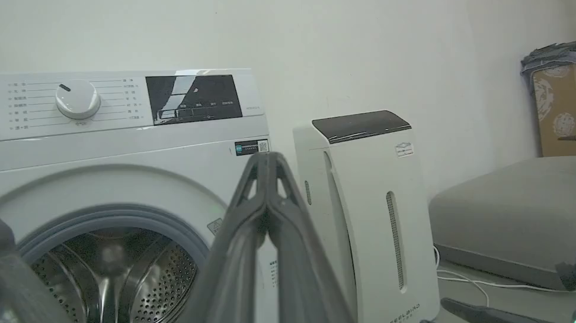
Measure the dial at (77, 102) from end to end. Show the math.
Physical span ≈ 5.9 cm
Opposite edges: (77, 79), (77, 119)
Apparent span = 119 − 79 = 40 px
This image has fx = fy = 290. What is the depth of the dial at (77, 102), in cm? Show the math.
Depth = focal length × physical span ÷ apparent span = 290 × 5.9 ÷ 40 = 42.8 cm
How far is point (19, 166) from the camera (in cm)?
37.7
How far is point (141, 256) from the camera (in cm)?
77.9
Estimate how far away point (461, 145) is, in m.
1.50
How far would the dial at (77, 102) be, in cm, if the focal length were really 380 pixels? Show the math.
Depth = focal length × physical span ÷ apparent span = 380 × 5.9 ÷ 40 = 56.0 cm
